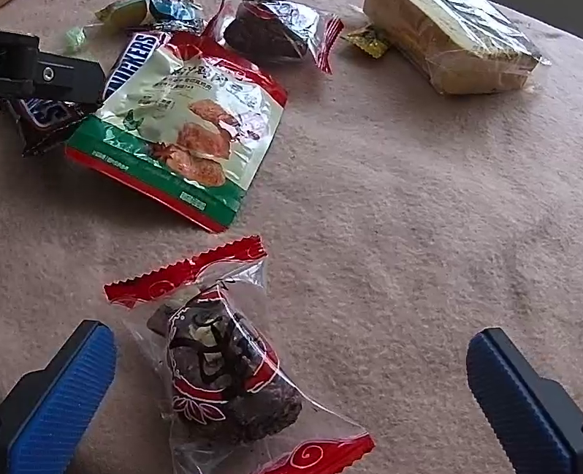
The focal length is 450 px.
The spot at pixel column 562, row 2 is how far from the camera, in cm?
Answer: ~62.6 cm
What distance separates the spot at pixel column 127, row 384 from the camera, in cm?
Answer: ~13.5 cm
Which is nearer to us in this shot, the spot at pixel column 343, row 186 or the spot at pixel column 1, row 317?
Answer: the spot at pixel column 1, row 317
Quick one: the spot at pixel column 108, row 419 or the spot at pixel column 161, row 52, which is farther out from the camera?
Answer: the spot at pixel column 161, row 52
